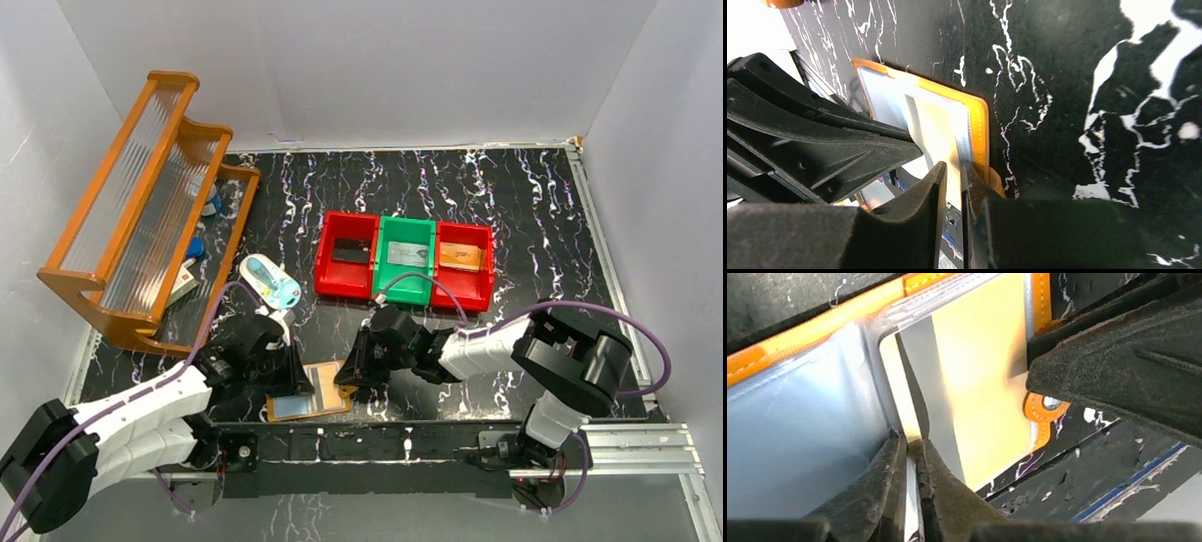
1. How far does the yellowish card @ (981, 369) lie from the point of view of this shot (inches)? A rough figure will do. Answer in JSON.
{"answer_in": 6}
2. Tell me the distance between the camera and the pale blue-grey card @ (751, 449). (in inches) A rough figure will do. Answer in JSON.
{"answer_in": 4}
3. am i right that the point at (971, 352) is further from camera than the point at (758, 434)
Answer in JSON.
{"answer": true}
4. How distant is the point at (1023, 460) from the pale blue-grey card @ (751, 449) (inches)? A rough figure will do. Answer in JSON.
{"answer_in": 5}
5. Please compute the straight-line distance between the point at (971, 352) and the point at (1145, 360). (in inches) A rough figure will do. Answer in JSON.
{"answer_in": 2}
